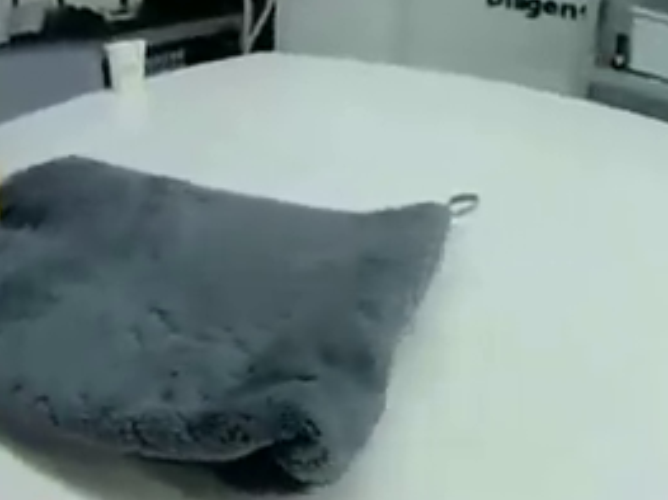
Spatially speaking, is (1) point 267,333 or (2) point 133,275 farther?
(2) point 133,275

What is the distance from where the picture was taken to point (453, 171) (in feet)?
1.643

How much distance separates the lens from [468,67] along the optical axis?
2523mm

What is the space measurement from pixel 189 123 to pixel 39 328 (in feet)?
1.462

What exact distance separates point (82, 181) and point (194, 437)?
0.286 m

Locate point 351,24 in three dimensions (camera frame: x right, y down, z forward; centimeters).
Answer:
(8.7, -115.6, 257.6)

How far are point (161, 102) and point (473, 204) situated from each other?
51.3 cm

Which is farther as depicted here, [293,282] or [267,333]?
[293,282]

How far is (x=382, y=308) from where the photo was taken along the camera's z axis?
9.78 inches

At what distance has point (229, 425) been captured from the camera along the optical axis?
171 mm

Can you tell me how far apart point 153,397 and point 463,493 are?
129mm

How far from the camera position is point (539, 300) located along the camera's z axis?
310 mm

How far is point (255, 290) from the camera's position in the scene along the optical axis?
28.3 centimetres

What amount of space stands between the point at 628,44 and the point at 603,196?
6.095 feet

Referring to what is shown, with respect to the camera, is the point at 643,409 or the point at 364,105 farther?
the point at 364,105

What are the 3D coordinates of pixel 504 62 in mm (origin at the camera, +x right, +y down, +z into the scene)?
(827, -934, 2442)

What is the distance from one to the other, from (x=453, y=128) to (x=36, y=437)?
22.47 inches

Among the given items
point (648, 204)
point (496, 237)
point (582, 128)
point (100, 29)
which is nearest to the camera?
point (496, 237)

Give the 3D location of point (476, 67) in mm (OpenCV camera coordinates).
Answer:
(701, -920, 2513)

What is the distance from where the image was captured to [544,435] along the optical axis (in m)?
0.215

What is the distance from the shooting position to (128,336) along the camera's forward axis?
0.244 m

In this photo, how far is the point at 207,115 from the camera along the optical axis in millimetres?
671

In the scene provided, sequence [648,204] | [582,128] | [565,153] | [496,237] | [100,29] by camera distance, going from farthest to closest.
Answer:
[100,29]
[582,128]
[565,153]
[648,204]
[496,237]
